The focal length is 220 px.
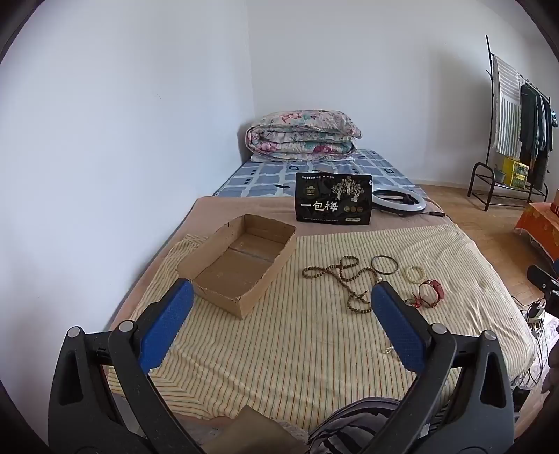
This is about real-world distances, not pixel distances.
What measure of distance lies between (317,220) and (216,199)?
0.393 m

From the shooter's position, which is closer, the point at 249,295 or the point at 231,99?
the point at 249,295

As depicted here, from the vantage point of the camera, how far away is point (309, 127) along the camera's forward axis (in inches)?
48.21

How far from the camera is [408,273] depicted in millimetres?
429

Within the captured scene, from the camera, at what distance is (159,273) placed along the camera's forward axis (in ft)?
1.492

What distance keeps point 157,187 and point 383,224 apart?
2.281ft

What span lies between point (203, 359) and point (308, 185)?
1.700ft

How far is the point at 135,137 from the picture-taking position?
1.437 ft

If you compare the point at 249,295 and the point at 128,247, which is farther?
the point at 128,247

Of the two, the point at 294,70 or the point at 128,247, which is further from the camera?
the point at 294,70

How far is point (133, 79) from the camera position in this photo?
0.367 meters

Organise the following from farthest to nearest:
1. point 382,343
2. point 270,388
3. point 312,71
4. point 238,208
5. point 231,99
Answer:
1. point 312,71
2. point 231,99
3. point 238,208
4. point 382,343
5. point 270,388

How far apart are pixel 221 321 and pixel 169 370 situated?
0.140m

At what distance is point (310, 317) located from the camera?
14.28 inches

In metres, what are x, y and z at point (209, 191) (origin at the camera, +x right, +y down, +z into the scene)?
(-0.317, -0.129, 0.926)

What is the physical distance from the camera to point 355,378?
0.825 ft

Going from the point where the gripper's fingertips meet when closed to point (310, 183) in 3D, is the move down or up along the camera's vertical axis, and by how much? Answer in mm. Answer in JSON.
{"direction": "up", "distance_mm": 144}

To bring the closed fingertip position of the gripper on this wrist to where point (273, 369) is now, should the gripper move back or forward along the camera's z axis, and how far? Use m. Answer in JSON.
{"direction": "forward", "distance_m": 0.149}

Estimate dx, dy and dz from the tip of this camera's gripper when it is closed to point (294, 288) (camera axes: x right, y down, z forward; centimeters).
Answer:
(2.9, 10.3, 29.4)

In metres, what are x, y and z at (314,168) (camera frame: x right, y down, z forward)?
(0.185, -0.283, 1.136)

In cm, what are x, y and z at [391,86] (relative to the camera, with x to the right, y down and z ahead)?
(94.0, -113.7, 139.3)

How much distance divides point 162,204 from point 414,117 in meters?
1.993

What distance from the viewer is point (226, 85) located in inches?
39.51

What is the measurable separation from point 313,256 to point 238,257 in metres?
0.180

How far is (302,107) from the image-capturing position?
1595mm

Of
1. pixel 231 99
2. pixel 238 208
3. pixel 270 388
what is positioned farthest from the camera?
pixel 231 99

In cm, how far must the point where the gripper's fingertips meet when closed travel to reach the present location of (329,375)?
25.3
